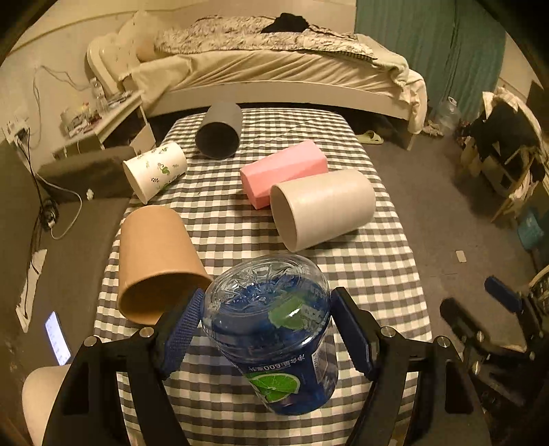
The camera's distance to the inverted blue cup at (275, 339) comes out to 79 millimeters.
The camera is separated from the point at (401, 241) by 234 millimeters.
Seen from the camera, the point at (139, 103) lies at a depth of 869 millimeters.
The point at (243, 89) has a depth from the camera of 959 millimeters.
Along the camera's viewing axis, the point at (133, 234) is 153 millimeters out.
